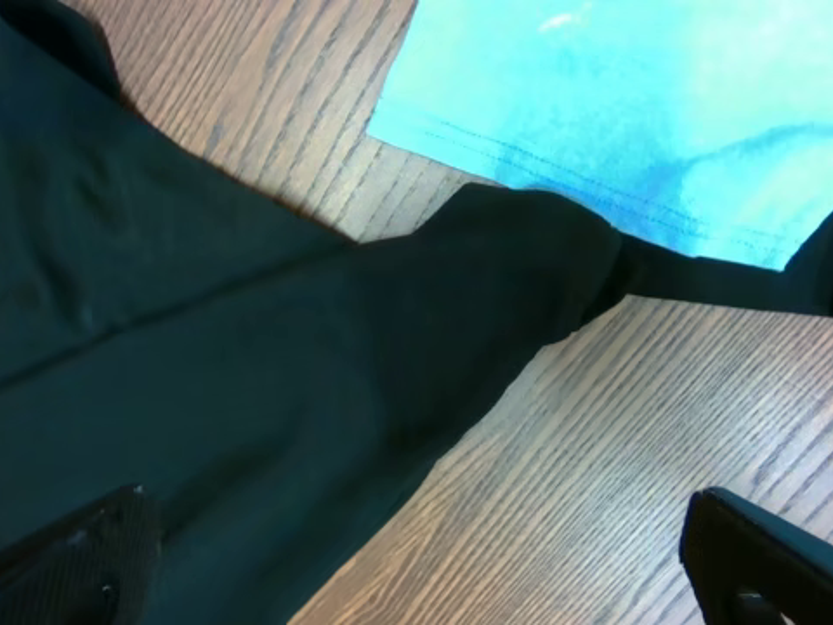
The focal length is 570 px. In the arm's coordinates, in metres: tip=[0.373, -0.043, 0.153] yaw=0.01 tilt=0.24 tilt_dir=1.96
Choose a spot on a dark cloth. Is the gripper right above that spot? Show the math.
Dark cloth: pixel (828, 285)
Going straight down, the gripper lands at: (454, 319)
Offset right in the image ≈ 0.150 m
Offset up in the image ≈ 0.018 m
Image right, in the arm's axes = (cos(yaw), sin(yaw)) = (cos(0.01), sin(0.01)) = (1.000, 0.010)
Image up, in the arm's axes = (-sin(yaw), cos(yaw)) = (-0.010, 1.000)
Move = offset right × image right + offset up × image up = 0.150 × (1.000, 0.010) + 0.018 × (-0.010, 1.000) = (0.150, 0.019) m
Goal = tip + move = (0.373, -0.043) + (0.150, 0.019) = (0.523, -0.024) m
Length of the move = √(0.150² + 0.019²) = 0.151 m
Lined up (within 0.02 m)? 0.151 ≥ 0.02, so no
